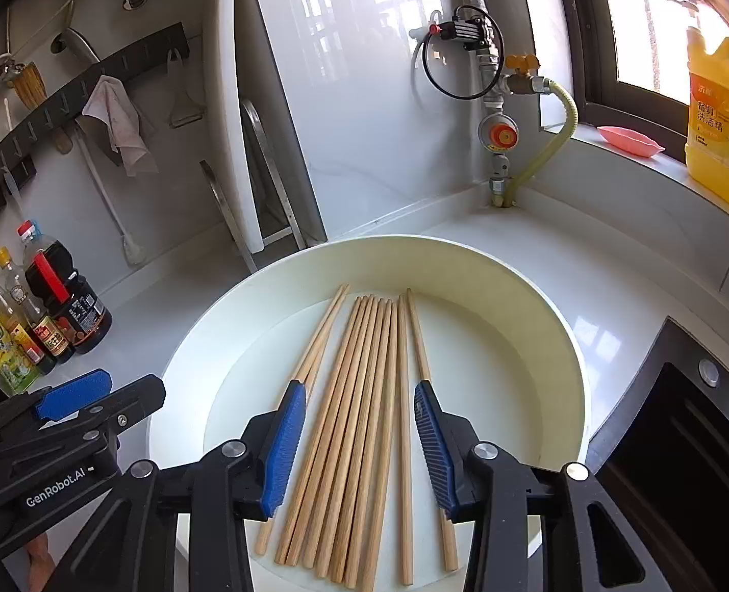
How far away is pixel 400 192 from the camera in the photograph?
399 mm

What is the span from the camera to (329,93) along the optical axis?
0.943 feet

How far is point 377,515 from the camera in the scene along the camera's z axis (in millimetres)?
151

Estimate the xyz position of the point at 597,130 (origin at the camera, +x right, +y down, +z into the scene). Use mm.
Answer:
(346, -254, 322)

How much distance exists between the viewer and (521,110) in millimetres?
356

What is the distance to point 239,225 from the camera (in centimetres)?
32.4

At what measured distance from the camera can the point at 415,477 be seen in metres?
0.170

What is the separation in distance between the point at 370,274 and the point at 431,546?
0.237 metres

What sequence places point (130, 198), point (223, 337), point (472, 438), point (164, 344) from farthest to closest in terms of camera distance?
point (130, 198), point (164, 344), point (223, 337), point (472, 438)

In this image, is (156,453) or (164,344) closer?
(156,453)

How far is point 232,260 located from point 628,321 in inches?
22.20

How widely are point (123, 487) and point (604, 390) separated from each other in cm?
31.0

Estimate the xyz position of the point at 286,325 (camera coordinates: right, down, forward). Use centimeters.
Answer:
(-7.7, 2.8, 30.0)

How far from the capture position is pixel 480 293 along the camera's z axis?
0.829ft

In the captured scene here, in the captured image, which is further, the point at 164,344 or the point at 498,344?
the point at 164,344

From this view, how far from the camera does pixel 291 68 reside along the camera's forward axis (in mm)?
253

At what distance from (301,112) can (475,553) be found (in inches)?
13.95
